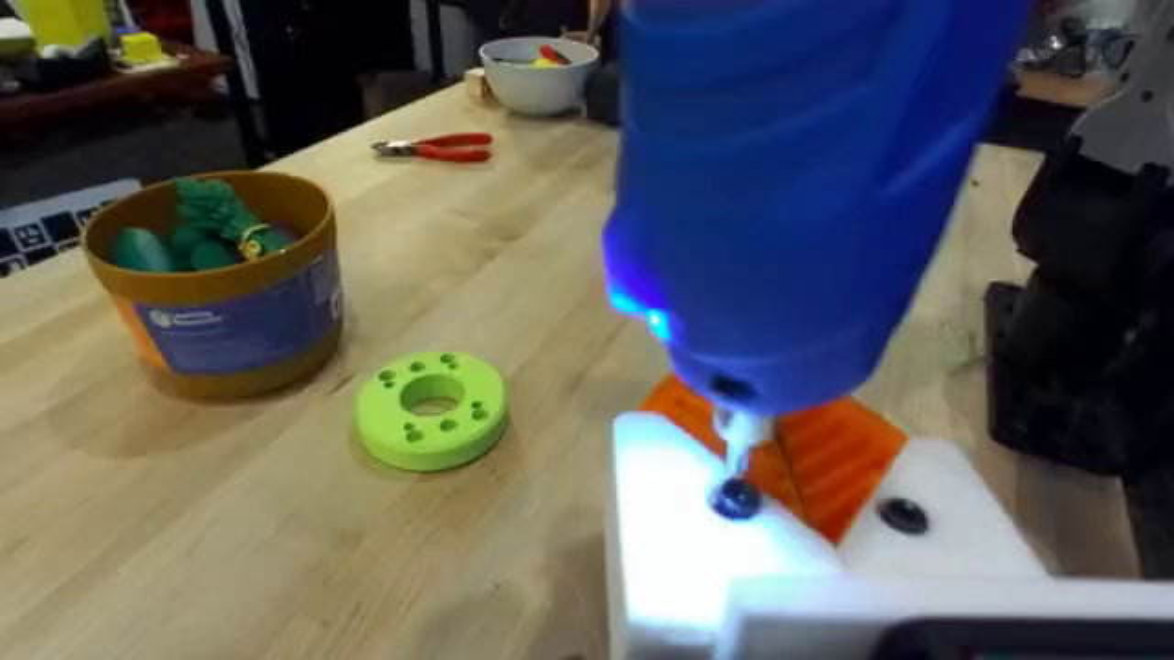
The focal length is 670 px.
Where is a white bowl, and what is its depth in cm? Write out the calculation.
Location: (536, 72)
Opposite edges: (487, 77), (586, 77)
Size in the image = 586 - 487 = 99 px
True size: about 12.3 cm
Depth = focal length * true size / size in the image = 670 * 12.3 / 99 = 83.2 cm
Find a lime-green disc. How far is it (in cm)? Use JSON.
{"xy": [435, 407], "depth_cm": 41.1}
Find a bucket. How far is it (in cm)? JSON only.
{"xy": [230, 296], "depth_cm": 36.3}
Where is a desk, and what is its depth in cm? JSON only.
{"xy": [277, 495], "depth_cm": 35.7}
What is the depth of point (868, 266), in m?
0.078
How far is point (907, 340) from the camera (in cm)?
49.3
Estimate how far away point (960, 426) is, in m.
0.420
